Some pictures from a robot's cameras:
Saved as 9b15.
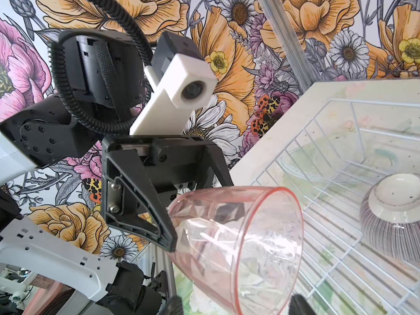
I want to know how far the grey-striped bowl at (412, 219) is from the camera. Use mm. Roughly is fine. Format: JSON {"answer_mm": 210}
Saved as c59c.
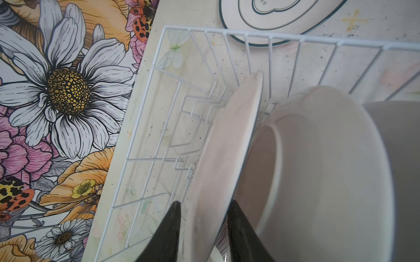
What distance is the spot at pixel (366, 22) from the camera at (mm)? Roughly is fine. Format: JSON {"answer_mm": 186}
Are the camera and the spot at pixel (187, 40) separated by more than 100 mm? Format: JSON {"answer": true}
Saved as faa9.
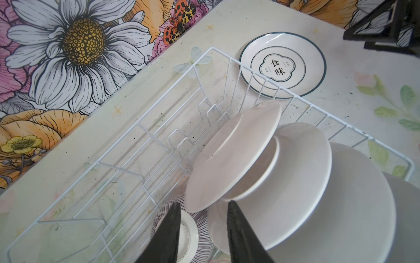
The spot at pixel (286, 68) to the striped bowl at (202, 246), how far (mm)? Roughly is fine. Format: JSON {"answer_mm": 404}
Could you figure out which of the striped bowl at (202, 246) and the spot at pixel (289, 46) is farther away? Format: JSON {"answer": "spot at pixel (289, 46)"}
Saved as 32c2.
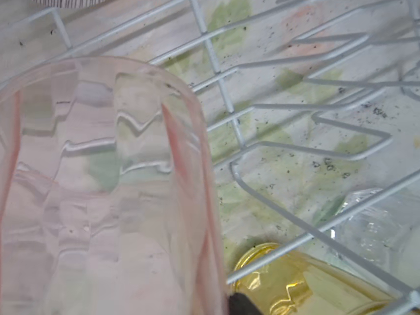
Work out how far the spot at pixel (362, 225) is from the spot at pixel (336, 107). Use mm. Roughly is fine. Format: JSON {"answer_mm": 94}
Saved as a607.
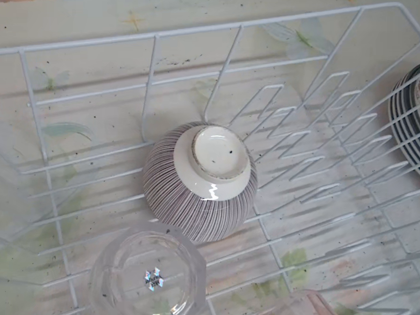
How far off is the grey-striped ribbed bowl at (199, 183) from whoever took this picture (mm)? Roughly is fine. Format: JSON {"answer_mm": 266}
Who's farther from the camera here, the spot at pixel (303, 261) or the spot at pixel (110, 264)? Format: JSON {"answer": "spot at pixel (303, 261)"}
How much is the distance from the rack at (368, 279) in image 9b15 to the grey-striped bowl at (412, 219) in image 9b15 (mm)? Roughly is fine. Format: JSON {"answer_mm": 103}
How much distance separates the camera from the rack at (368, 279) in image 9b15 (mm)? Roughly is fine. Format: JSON {"answer_mm": 256}
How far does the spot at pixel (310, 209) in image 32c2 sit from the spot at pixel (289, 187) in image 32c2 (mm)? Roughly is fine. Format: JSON {"answer_mm": 27}
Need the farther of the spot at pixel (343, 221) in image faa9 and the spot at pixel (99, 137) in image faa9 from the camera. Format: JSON {"answer": "spot at pixel (99, 137) in image faa9"}
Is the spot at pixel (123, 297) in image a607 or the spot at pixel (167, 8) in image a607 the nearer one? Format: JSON {"answer": "spot at pixel (123, 297) in image a607"}
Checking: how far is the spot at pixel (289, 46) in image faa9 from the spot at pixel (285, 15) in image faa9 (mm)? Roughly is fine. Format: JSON {"answer_mm": 132}
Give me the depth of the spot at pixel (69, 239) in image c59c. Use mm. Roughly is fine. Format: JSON {"answer_mm": 490}
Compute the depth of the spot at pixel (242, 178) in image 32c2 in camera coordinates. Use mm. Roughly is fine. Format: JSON {"answer_mm": 269}
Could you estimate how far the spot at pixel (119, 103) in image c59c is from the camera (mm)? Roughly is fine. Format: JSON {"answer_mm": 446}
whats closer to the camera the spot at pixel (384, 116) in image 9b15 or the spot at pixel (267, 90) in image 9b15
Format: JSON {"answer": "spot at pixel (384, 116) in image 9b15"}
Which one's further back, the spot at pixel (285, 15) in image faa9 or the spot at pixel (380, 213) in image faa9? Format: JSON {"answer": "spot at pixel (285, 15) in image faa9"}
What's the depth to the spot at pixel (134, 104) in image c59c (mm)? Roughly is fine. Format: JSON {"answer_mm": 420}
